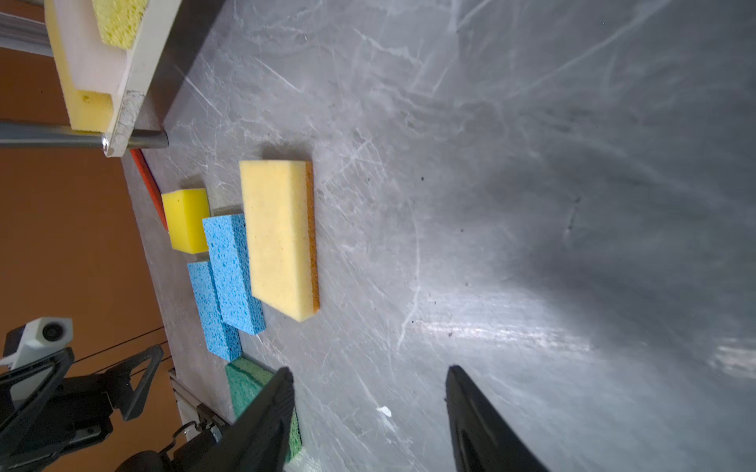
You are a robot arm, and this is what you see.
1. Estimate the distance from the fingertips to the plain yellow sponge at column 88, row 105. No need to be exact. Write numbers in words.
fourteen inches
